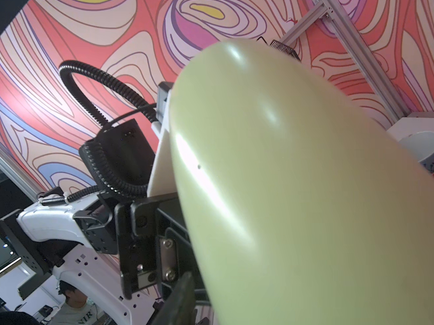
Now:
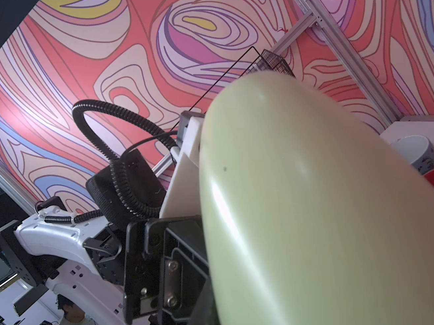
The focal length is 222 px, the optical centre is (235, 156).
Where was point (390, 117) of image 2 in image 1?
[398, 112]
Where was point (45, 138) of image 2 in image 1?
[49, 125]
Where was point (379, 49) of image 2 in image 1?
[390, 42]
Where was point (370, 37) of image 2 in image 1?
[382, 30]
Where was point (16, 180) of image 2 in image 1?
[20, 166]
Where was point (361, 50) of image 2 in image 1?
[371, 44]
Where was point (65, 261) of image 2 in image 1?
[70, 250]
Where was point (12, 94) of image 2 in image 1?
[16, 79]
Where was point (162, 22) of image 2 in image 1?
[169, 9]
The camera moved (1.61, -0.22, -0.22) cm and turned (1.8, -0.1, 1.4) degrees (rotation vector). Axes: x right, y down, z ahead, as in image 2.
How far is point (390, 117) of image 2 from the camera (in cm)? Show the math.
Match in image 1: (398, 112)
Lens distortion: small
Without the rotation = (398, 112) rotated by (-1.8, 0.1, -1.4) degrees = (397, 115)
Disparity in x = 397 - 390 = 7 px, too small to triangulate
Depth ~ 67.0 cm
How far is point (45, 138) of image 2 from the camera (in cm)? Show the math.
Match in image 1: (49, 125)
Lens distortion: small
Without the rotation = (49, 125) rotated by (-1.8, 0.1, -1.4) degrees = (50, 137)
Disparity in x = 50 - 45 = 5 px, too small to triangulate
Depth ~ 70.5 cm
